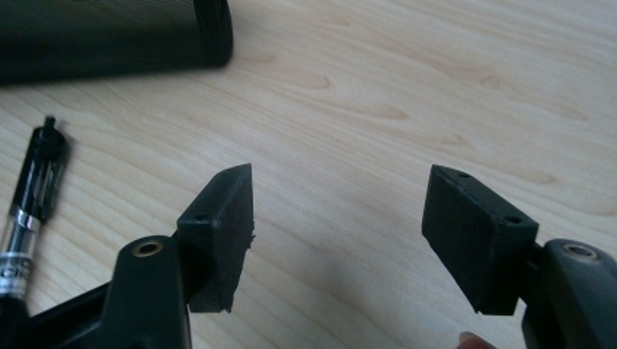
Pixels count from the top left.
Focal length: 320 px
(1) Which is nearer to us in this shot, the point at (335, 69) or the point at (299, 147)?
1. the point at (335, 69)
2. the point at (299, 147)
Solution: 2
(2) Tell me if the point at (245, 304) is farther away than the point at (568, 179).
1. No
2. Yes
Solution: 1
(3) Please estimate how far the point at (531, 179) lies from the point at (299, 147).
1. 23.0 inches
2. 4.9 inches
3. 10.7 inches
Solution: 2
